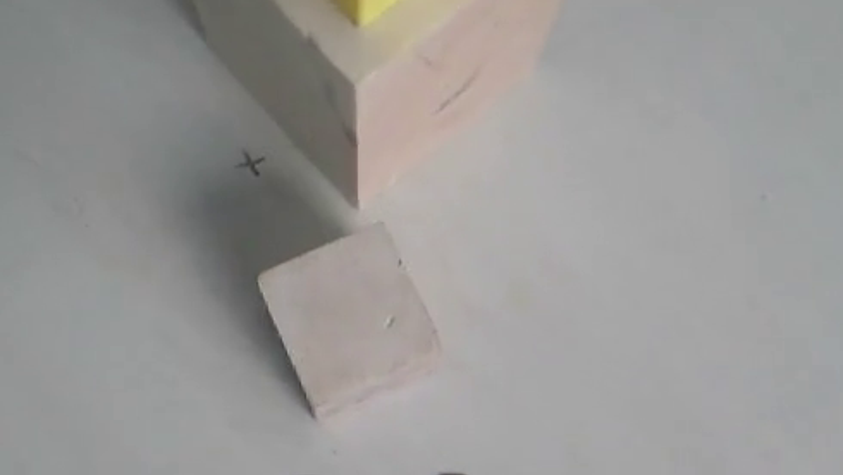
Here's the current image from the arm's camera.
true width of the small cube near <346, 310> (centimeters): 3.7
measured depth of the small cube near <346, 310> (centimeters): 22.5
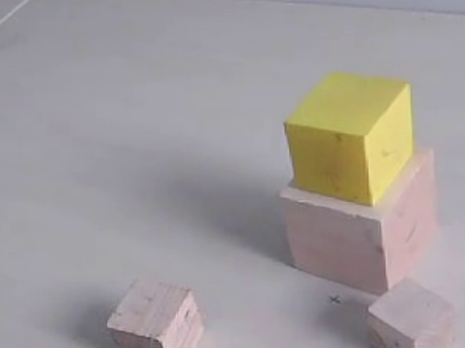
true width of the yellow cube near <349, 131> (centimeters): 8.5
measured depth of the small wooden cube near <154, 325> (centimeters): 55.2
